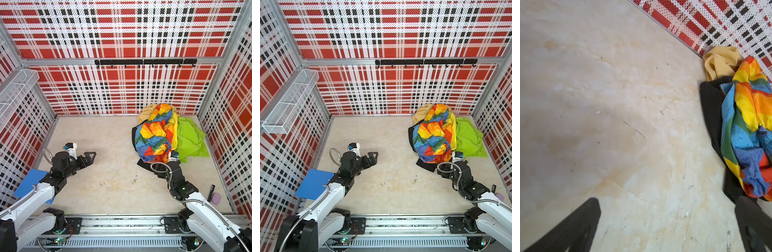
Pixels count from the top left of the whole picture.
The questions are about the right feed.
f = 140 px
Input: Is pixel <527, 121> in front of pixel <744, 24>, as seen from the camera?
Output: yes
Input: Less than 300 mm between the lens and the pale yellow cloth at pixel <720, 63>?
Output: no
Input: What distance is pixel <628, 88> from the camera at? Answer in millimeters.
Output: 278 mm
Input: Please tell me the depth of pixel <594, 218> as seen from the camera. Answer in millimeters.
Output: 96 mm
Input: The pale yellow cloth at pixel <720, 63> from pixel <541, 82>, distance? Answer in millimeters.
Output: 490 mm
